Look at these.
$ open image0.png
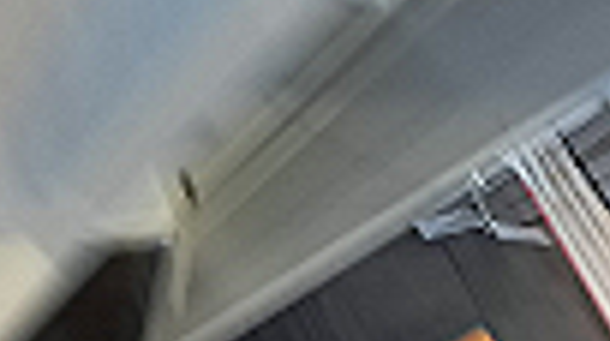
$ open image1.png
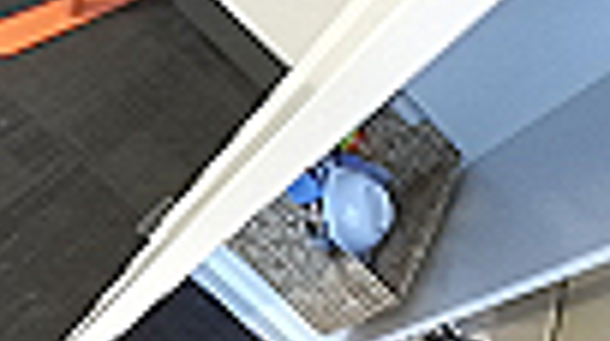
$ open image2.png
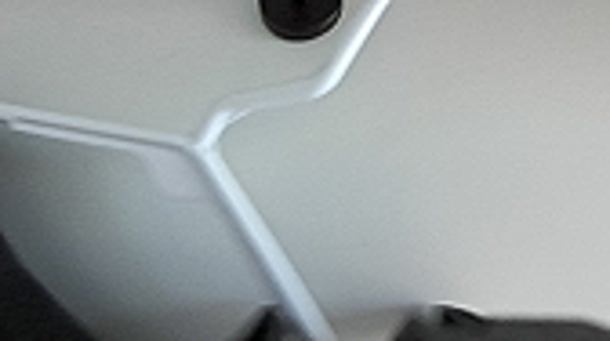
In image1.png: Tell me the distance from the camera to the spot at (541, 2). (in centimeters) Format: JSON {"answer_cm": 89}
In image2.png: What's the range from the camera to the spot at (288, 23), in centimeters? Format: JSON {"answer_cm": 15}
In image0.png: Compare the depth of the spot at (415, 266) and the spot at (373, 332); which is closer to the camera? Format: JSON {"answer": "spot at (373, 332)"}
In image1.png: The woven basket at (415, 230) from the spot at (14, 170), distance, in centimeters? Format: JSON {"answer_cm": 69}
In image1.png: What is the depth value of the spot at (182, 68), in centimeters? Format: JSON {"answer_cm": 118}
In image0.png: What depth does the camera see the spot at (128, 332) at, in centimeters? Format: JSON {"answer_cm": 113}
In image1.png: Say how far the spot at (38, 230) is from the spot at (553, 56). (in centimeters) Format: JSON {"answer_cm": 90}
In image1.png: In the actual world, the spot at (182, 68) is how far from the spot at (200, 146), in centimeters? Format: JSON {"answer_cm": 19}
